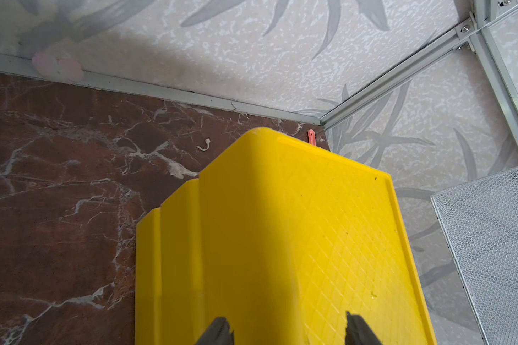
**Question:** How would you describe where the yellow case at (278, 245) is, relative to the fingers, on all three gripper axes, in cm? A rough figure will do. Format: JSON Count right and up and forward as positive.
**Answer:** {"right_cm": 0, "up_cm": 2, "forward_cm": 3}

